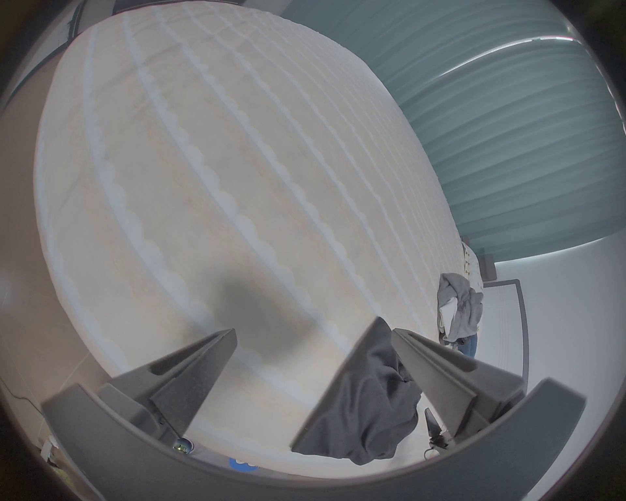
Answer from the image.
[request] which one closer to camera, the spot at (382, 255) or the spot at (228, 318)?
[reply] The spot at (228, 318).
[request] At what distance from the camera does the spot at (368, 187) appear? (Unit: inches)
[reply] 11.3 inches.
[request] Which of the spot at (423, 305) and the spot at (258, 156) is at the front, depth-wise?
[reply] The spot at (258, 156).
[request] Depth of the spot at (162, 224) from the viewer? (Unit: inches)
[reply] 4.1 inches.
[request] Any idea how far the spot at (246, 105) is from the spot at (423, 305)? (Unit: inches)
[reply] 20.3 inches.
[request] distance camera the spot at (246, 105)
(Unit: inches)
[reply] 6.6 inches.
